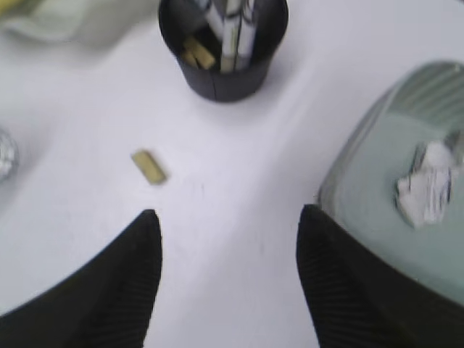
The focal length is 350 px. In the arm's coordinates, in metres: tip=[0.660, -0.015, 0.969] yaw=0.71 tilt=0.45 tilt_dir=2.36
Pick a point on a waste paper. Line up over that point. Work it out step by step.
Waste paper: pixel (427, 187)
Spot straight below the gripper: (234, 193)
Gap right in the image ~ 0.159 m
Gap up in the image ~ 0.006 m
Image right, in the arm's axes = (cos(yaw), sin(yaw)) = (cos(0.71), sin(0.71)) = (0.758, 0.652)
Image up, in the arm's axes = (-sin(yaw), cos(yaw)) = (-0.652, 0.758)
Move = gap right * image right + gap up * image up = 0.159 * (0.758, 0.652) + 0.006 * (-0.652, 0.758) = (0.117, 0.108) m
Target = tip + move = (0.660, -0.015) + (0.117, 0.108) = (0.777, 0.093) m
Distance to move = sqrt(0.117**2 + 0.108**2) = 0.159 m
Lined up before moving (within 0.02 m)? 0.159 >= 0.02, so no
